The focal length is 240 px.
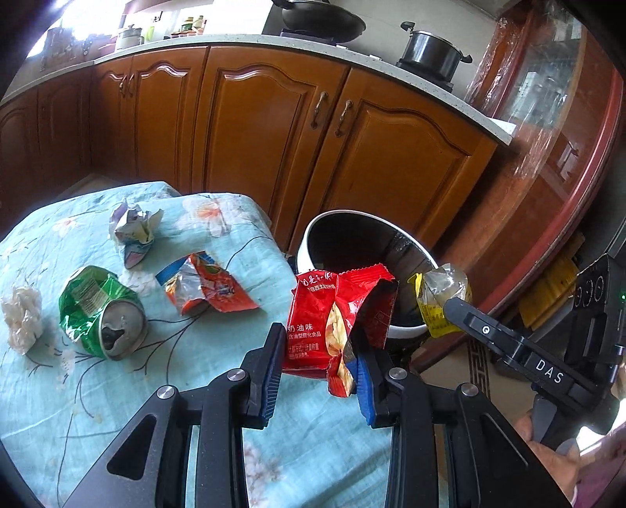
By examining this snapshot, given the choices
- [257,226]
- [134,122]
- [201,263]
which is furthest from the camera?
[134,122]

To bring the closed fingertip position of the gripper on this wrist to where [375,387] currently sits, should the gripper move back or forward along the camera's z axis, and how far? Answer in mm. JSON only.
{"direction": "back", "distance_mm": 57}

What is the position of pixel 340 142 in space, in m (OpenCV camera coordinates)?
(0.070, -0.349, 0.621)

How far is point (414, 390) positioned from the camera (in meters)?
0.069

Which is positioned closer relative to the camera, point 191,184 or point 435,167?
point 435,167

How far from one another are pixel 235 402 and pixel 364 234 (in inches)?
13.08

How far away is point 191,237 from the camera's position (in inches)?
10.34

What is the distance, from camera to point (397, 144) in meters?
0.587

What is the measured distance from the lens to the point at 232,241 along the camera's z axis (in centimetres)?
27.8

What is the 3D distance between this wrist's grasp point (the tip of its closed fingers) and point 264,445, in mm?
102

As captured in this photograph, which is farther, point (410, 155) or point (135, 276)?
point (410, 155)

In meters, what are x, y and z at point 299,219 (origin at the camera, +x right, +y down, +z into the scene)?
(-0.053, -0.164, 0.823)

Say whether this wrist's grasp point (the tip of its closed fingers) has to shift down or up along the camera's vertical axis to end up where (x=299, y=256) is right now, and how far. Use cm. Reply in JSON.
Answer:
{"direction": "up", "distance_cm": 4.8}

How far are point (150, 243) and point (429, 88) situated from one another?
0.644 m

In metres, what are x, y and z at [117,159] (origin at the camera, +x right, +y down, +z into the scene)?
(-0.944, -0.519, 0.806)

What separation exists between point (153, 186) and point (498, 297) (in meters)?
0.776

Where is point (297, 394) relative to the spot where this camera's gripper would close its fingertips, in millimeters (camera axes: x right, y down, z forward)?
(-14, 67, 48)

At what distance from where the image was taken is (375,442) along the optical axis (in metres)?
0.159

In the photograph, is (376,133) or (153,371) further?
(376,133)

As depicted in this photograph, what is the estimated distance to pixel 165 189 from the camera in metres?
0.414

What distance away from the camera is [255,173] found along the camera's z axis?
29.24 inches

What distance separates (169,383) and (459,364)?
1.099 meters

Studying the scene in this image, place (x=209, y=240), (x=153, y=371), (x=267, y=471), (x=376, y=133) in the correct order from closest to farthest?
(x=267, y=471), (x=153, y=371), (x=209, y=240), (x=376, y=133)

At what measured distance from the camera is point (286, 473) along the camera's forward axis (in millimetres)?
129

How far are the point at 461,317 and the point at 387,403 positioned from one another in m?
0.111

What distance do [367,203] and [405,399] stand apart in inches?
28.39

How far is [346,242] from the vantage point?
0.365 meters
